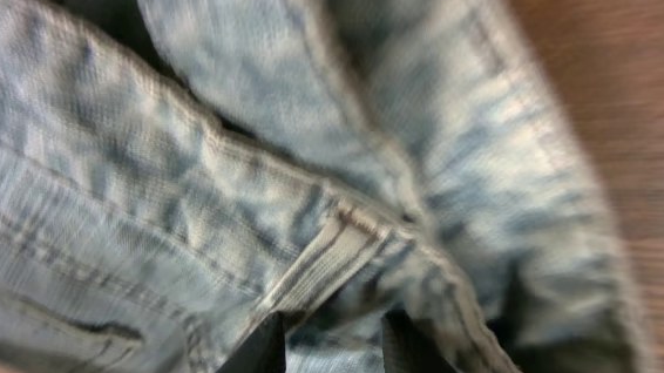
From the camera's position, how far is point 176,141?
10.5 cm

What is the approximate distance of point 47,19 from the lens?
10.1cm

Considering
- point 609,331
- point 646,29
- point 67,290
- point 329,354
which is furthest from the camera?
point 67,290

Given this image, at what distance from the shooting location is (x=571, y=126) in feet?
0.271

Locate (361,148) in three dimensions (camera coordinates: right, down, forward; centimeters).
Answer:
(0.7, -0.9, 9.2)

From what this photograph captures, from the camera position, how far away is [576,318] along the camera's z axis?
9.4 cm

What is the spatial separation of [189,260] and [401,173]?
7.2cm

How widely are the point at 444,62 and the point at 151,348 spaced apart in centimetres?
14.7

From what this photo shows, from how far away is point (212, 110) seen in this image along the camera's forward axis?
102mm

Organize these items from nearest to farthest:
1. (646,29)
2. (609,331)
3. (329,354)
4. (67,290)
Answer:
(646,29) < (609,331) < (329,354) < (67,290)

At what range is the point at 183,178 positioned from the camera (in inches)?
4.29

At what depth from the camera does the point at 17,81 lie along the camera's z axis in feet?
0.363

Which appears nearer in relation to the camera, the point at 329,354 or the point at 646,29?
the point at 646,29

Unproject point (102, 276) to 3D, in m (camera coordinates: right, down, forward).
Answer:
(-0.082, 0.032, 0.137)

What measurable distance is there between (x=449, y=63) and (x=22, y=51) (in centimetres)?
11.3

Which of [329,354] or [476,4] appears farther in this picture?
[329,354]

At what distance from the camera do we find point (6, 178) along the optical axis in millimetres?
128

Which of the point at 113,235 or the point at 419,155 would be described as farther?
the point at 113,235

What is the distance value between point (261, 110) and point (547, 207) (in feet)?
0.238

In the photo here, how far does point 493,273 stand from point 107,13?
0.121 m

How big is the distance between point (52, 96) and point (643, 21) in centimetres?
14.4

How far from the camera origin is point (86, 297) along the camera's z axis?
0.146 metres

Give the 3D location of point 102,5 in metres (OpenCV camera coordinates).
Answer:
(-0.059, -0.047, 0.100)
